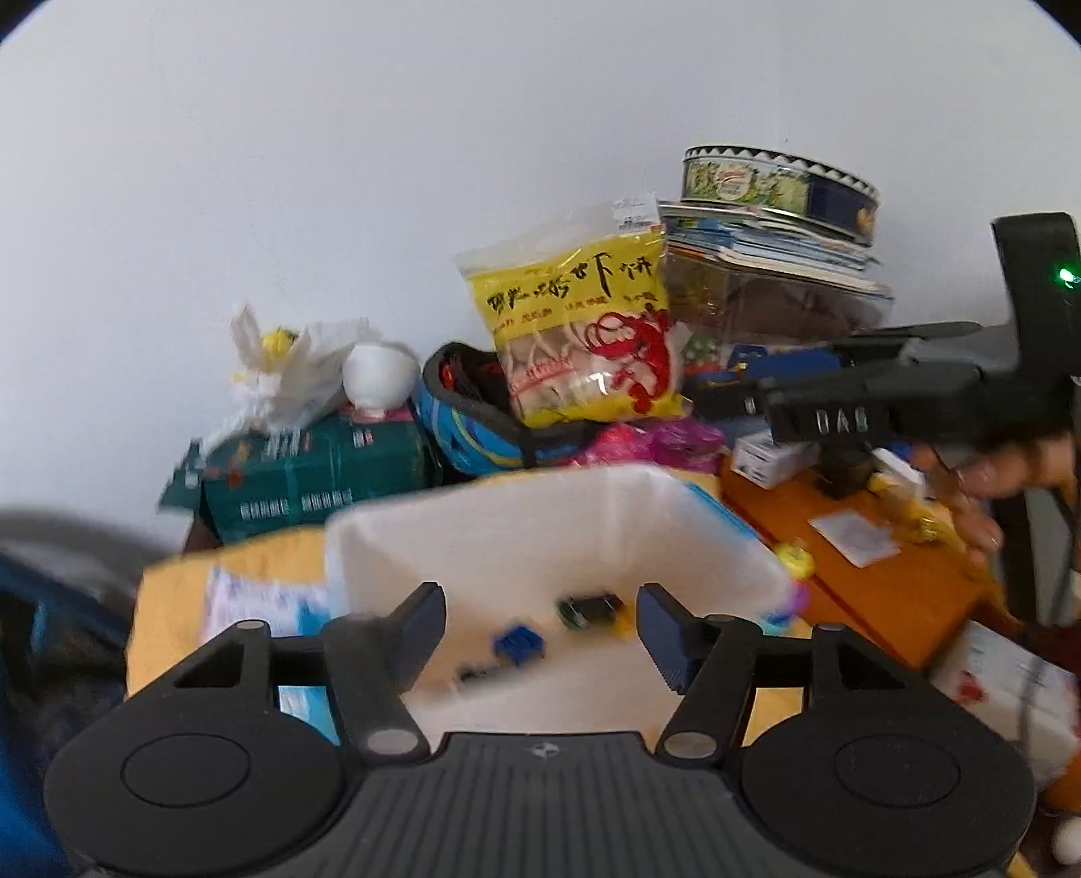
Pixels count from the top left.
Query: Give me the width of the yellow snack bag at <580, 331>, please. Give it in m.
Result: Close to 0.215 m.
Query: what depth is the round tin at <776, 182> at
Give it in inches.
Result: About 15.5 in from the camera.
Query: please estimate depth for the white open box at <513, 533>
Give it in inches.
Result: I'd say 14.5 in.
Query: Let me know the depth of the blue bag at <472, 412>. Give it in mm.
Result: Estimated at 515 mm.
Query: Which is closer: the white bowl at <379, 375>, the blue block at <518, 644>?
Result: I'd say the blue block.
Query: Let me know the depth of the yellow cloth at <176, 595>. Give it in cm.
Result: About 34.2 cm.
